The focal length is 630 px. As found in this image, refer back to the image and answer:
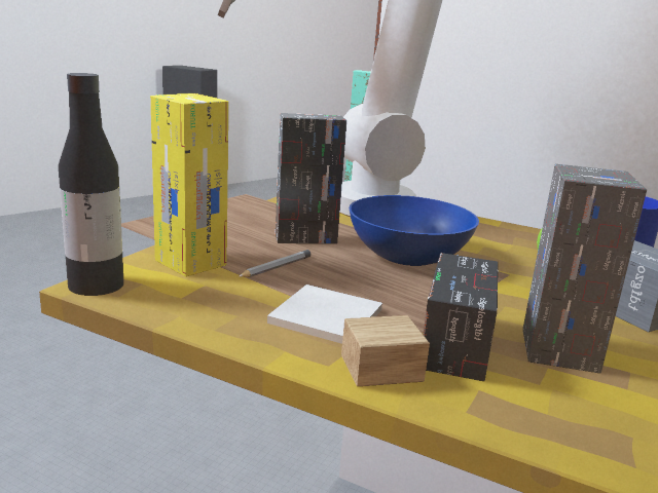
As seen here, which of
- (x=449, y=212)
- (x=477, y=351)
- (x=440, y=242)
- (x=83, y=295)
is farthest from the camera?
(x=449, y=212)

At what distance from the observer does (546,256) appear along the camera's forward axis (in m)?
0.592

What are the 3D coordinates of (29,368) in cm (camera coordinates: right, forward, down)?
(-104.0, 218.2, 42.3)

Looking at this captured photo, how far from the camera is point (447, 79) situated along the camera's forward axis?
132.7 cm

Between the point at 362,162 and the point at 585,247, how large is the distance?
1.562ft

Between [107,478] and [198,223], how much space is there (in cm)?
125.3

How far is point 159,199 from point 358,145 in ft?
1.149

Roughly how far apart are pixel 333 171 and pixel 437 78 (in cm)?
58.9

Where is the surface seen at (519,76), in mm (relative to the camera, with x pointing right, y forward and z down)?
(380, 1260, -339)

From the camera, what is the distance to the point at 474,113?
52.01 inches

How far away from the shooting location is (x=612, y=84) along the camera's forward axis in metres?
1.189

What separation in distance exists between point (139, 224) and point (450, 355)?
531mm

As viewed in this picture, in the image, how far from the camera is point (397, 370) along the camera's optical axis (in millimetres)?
555

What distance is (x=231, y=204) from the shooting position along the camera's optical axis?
3.397 ft

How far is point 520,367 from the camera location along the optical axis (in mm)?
604

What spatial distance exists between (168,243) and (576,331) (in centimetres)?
46.4

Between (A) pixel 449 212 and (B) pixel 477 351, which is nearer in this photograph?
(B) pixel 477 351

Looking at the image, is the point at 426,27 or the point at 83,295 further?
the point at 426,27

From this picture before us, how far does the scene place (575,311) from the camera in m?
0.588

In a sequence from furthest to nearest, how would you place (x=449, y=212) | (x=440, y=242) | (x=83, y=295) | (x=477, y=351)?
(x=449, y=212)
(x=440, y=242)
(x=83, y=295)
(x=477, y=351)

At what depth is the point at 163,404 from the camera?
2041 millimetres

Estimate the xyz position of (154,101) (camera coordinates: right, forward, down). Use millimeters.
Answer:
(-198, 715, -165)

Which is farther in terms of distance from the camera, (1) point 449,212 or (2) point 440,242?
(1) point 449,212
